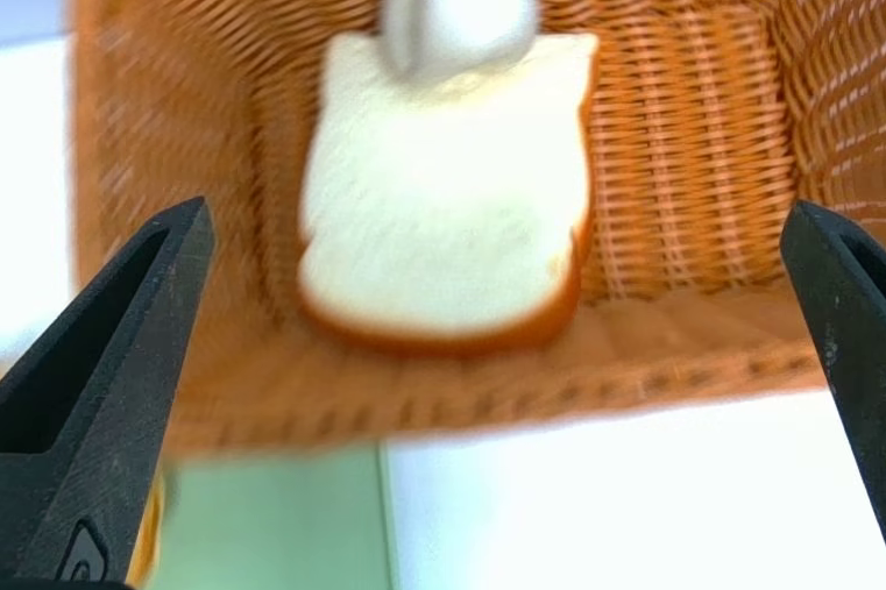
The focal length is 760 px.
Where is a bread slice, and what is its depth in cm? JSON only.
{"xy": [447, 168], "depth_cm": 26.9}
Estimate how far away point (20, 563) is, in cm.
6.2
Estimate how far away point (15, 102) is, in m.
0.367
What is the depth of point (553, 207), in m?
0.256
